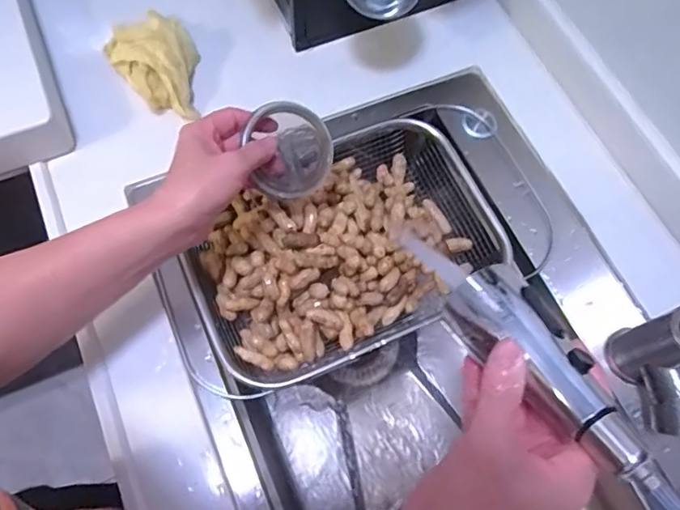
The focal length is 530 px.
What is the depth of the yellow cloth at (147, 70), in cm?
55.0
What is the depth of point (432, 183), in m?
0.489
